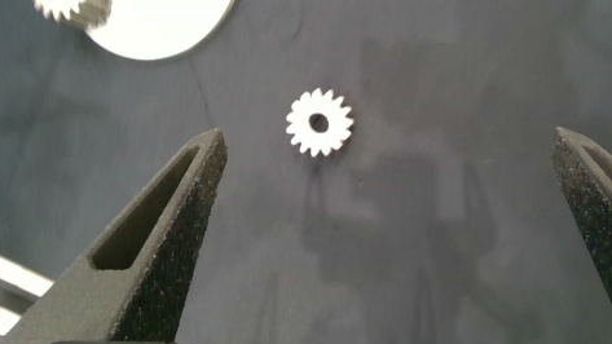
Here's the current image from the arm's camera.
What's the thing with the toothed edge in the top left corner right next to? a white rounded plate
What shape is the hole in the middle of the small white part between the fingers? round
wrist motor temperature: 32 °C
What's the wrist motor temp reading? 32 °C
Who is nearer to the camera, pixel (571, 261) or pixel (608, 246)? Pixel (608, 246).
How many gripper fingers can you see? two
